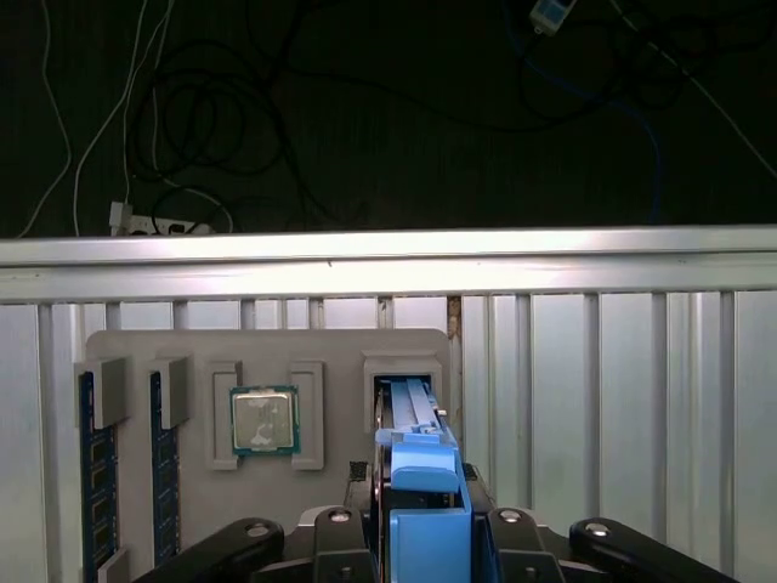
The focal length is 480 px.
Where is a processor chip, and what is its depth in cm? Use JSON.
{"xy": [265, 428], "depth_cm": 25.9}
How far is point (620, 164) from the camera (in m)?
1.098
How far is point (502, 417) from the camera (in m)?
0.280
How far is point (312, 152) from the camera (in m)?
1.093
